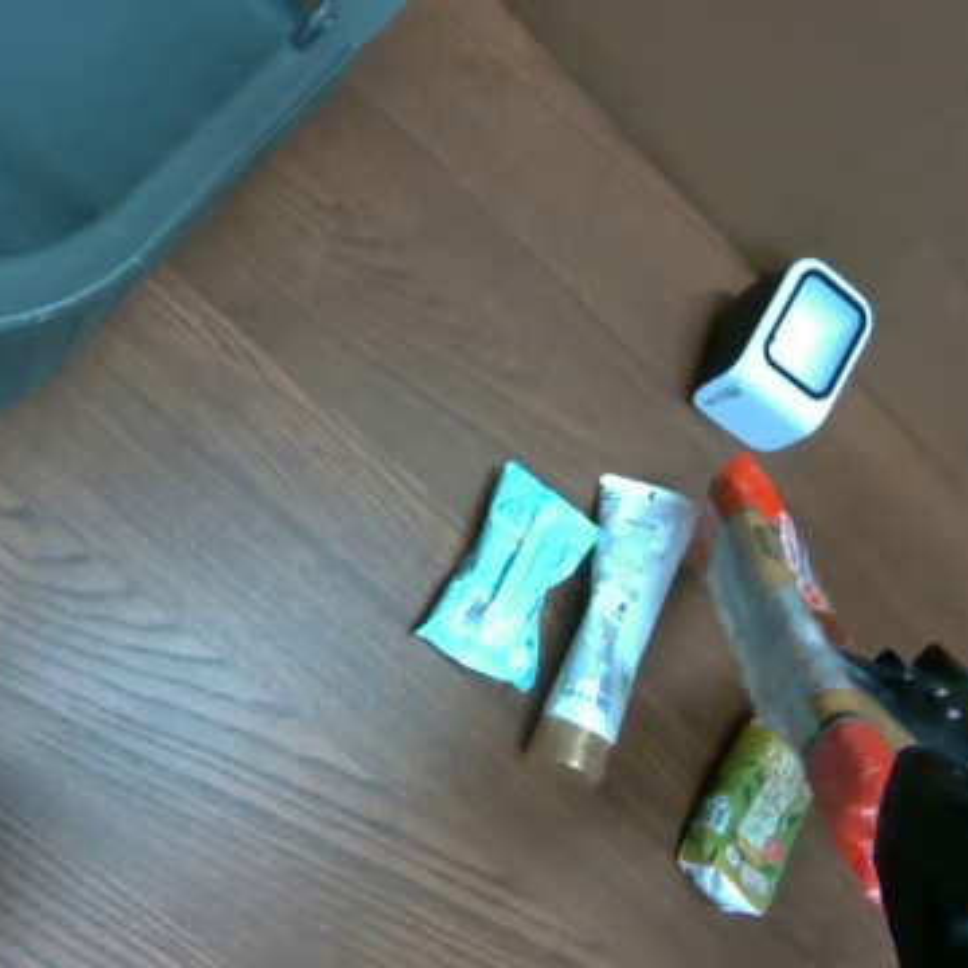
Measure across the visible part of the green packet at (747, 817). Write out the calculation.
Actual span: about 6.4 cm
Endpoints: (705, 800), (794, 836)
Apparent span = sqrt((794 - 705)^2 + (836 - 800)^2) = 96 px
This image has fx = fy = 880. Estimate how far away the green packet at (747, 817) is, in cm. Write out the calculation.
Depth = focal length * actual span / apparent span = 880 * 6.4 / 96 = 58.7 cm
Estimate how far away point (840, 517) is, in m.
0.735
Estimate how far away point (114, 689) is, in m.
0.458
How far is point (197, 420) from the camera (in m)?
0.509
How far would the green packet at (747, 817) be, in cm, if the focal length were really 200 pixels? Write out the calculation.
Depth = focal length * actual span / apparent span = 200 * 6.4 / 96 = 13.3 cm
